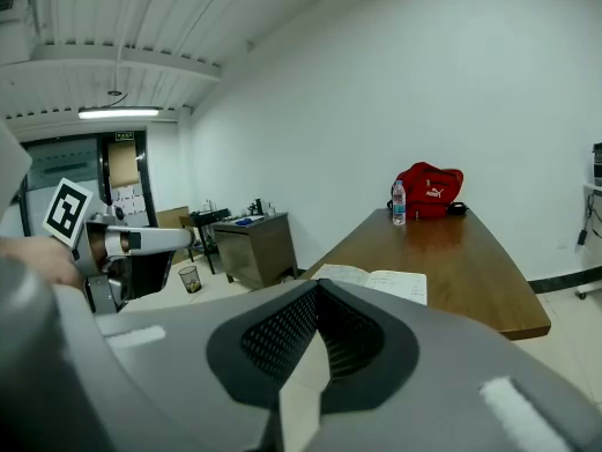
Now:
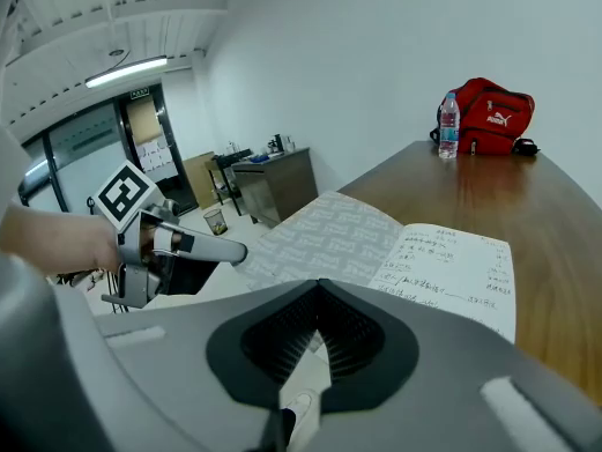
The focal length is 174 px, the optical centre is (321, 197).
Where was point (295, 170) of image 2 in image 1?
[275, 233]
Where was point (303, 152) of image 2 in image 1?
[282, 216]
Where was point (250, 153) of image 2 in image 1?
[228, 213]
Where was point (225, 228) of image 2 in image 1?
[200, 286]
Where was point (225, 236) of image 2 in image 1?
[200, 294]
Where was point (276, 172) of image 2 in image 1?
[259, 235]
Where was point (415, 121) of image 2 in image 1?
[375, 194]
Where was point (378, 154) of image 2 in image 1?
[347, 220]
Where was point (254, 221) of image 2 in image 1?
[230, 280]
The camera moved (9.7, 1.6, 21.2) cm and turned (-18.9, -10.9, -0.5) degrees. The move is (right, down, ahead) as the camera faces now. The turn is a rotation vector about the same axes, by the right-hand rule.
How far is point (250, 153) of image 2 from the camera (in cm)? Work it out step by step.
Same point in image 1: (228, 213)
Lens distortion: too large to triangulate
Depth ≈ 219.1 cm
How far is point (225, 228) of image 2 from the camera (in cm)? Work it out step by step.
Same point in image 1: (200, 286)
Lens distortion: too large to triangulate
Depth ≈ 195.7 cm
